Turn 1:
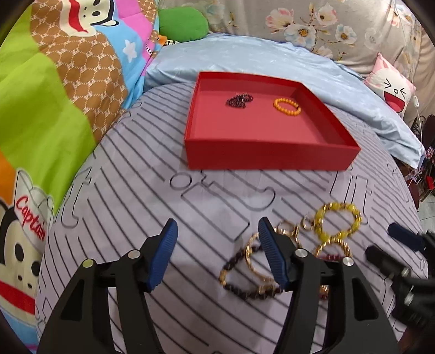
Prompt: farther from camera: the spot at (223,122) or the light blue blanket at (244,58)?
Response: The light blue blanket at (244,58) is deeper.

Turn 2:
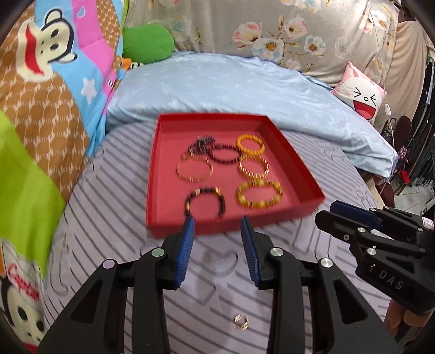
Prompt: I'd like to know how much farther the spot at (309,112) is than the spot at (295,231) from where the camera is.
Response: Close to 25.0 centimeters.

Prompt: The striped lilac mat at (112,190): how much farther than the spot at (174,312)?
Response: It's 9.5 centimeters farther away.

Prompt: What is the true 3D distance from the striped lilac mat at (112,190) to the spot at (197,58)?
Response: Around 89.5 centimeters.

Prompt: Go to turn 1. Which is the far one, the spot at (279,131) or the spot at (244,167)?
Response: The spot at (279,131), by depth.

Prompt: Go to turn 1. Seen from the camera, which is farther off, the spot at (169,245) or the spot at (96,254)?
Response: It's the spot at (96,254).

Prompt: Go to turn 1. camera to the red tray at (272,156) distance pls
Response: Somewhere near 18.4 centimeters.

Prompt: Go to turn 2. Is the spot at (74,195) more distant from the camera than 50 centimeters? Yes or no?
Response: No.

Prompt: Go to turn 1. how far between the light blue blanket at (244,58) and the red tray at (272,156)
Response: About 46.0 centimeters, straight-line.

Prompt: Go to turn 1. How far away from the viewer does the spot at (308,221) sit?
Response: I'd say 16.6 centimeters.

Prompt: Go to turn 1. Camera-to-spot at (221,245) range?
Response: It's roughly 15.1 centimeters from the lens.

